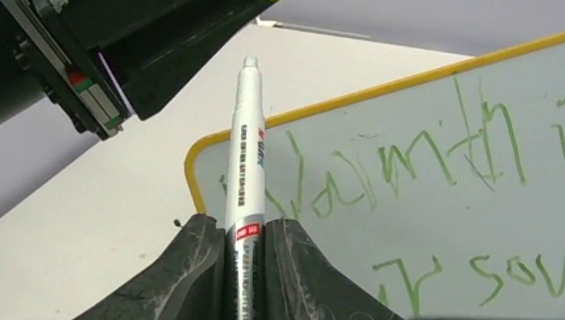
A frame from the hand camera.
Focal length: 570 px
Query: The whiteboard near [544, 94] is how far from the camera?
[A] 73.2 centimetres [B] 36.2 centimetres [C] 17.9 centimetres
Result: B
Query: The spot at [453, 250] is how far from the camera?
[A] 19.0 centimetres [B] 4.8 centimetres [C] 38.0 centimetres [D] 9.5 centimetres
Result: C
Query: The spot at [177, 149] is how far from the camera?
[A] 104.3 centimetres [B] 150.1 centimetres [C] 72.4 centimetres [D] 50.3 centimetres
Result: C
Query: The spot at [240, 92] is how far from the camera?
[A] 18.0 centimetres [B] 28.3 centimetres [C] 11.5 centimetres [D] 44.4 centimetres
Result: A
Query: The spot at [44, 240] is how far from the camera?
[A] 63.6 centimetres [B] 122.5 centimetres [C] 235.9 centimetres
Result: A
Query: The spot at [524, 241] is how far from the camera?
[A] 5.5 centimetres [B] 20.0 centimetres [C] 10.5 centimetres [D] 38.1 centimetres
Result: D
